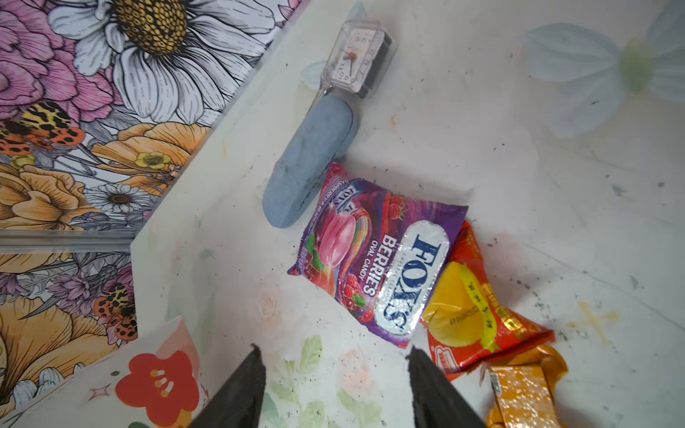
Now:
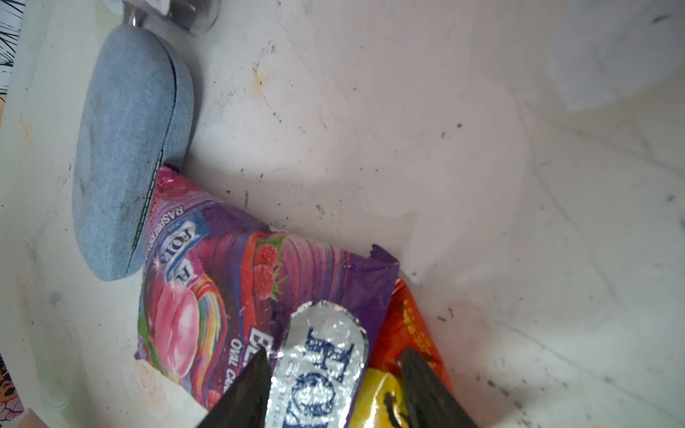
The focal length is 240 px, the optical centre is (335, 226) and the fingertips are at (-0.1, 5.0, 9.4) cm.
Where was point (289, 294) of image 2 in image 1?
[408, 217]
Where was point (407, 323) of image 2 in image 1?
[469, 244]
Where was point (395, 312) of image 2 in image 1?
[462, 238]
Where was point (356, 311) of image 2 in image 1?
[444, 226]
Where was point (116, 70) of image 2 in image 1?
[327, 114]
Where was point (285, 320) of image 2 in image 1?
[404, 230]
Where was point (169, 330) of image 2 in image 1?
[332, 239]
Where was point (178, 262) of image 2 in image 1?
[346, 203]
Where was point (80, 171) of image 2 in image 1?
[286, 161]
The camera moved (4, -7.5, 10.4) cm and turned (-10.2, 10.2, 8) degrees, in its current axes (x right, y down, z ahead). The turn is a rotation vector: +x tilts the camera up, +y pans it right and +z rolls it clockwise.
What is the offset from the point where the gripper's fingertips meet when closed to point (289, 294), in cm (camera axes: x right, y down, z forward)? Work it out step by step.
Same point in image 1: (408, 217)
Lens distortion: small
Without the rotation = (408, 217) rotated by (10.2, -10.2, -8) degrees = (360, 168)
Disparity in y = 168 - 294 = -126 px
Pixels from centre = 168 - 226 = -58 px
Depth = (focal length · move down - pixels from centre · move ahead) / disparity = (240 · (-7.5) - (-58) · 10.4) / (-126) = (-1800 - (-603.2)) / (-126) = -1196.8 / (-126) = 9.5 cm
Right of the camera ≈ -1.8 cm
Down from the camera ≈ 2.5 cm
Offset = (right, down, depth) - fingertips = (-1.8, 2.5, 9.5) - (-0.1, 5.0, 9.4) = (-1.7, -2.5, 0.1) cm
Would the fingertips close on that exact spot? no
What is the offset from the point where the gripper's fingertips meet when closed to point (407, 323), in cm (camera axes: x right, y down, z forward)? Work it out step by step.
Same point in image 1: (469, 244)
Lens distortion: small
Without the rotation = (469, 244) rotated by (10.2, -10.2, -8) degrees = (417, 187)
Disparity in y = 187 - 323 = -136 px
Pixels from centre = 187 - 226 = -39 px
Depth = (focal length · move down - pixels from centre · move ahead) / disparity = (240 · (-7.5) - (-39) · 10.4) / (-136) = (-1800 - (-405.6)) / (-136) = -1394.4 / (-136) = 10.3 cm
Right of the camera ≈ 3.0 cm
Down from the camera ≈ 3.9 cm
Offset = (right, down, depth) - fingertips = (3.0, 3.9, 10.3) - (-0.1, 5.0, 9.4) = (3.1, -1.1, 0.9) cm
Would the fingertips close on that exact spot? maybe
